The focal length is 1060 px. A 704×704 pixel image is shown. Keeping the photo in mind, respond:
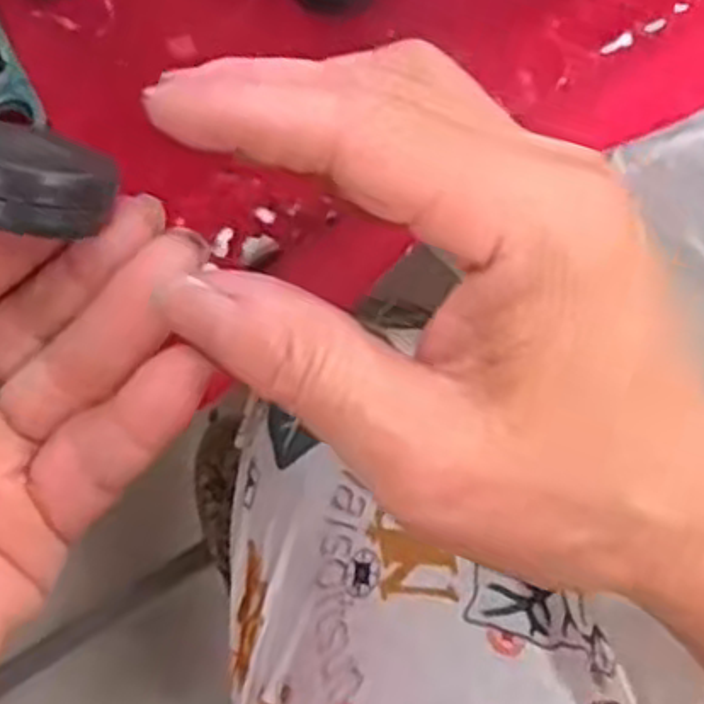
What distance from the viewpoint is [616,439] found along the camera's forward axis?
7.21 inches

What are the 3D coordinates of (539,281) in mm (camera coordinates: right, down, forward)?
(30, -12, 174)

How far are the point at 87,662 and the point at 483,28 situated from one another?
787 millimetres

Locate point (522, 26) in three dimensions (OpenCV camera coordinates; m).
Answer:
(0.049, -0.093, 0.296)

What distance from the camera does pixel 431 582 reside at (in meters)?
0.375

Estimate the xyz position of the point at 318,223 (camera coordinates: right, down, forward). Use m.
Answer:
(-0.009, -0.033, 0.269)

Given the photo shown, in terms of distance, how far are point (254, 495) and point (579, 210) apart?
0.269 metres

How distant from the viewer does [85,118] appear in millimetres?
273

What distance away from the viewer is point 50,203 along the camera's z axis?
187 millimetres

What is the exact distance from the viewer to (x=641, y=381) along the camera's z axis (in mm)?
183

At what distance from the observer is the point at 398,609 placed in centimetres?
37.5

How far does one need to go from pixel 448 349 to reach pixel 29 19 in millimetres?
166

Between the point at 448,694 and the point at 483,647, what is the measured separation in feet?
0.064

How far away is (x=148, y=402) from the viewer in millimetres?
200

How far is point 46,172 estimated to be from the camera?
0.185m

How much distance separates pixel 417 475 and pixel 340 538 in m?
0.210

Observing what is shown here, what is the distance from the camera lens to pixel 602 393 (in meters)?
0.180
